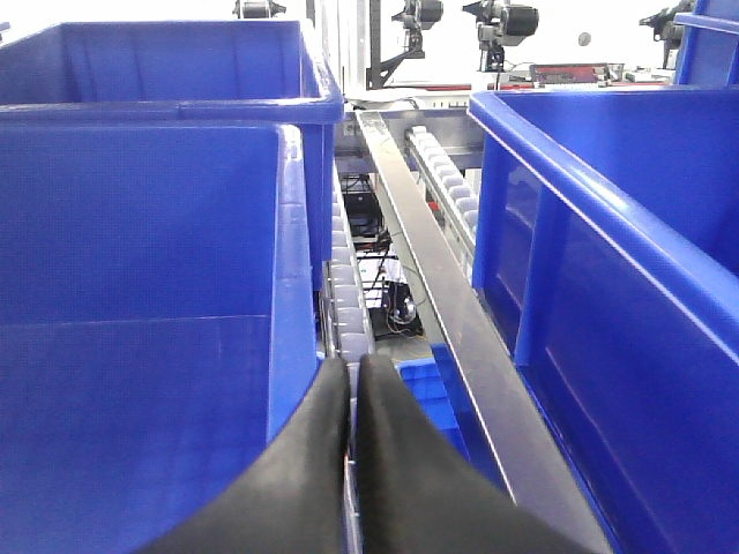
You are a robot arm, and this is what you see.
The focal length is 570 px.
**Question:** How far does point x=204, y=338 lie from the point of view of this shot? Answer in millimeters. Roughly is fine.
**Answer:** That's 437 millimetres.

**Question:** How far does point x=122, y=406 lie from the point of view of this shot? Answer in millimeters. Roughly is fine.
**Answer:** That's 378 millimetres.

**Question:** How far does point x=504, y=526 lie from the point of view of this shot? Answer in millimeters. Roughly is fine.
**Answer:** That's 63 millimetres.

